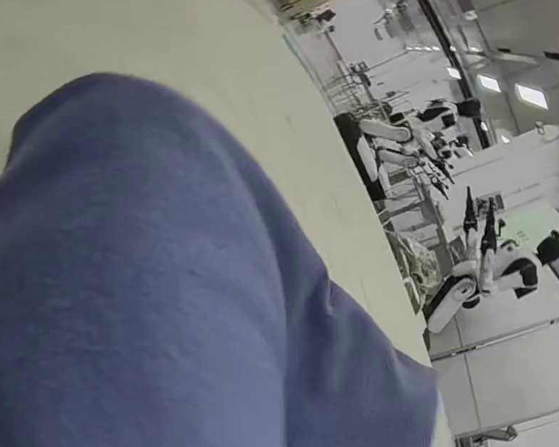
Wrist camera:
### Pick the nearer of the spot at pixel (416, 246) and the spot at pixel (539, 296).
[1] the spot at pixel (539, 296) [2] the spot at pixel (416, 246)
2

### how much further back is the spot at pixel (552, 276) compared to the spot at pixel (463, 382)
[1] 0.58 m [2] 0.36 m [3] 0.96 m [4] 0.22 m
1

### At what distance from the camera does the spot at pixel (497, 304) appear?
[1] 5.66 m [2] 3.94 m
2

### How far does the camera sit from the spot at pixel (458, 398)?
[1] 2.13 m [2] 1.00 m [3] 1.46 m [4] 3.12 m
4

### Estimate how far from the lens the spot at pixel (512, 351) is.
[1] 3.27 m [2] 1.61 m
1

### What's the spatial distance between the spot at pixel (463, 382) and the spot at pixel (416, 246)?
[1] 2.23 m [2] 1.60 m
1

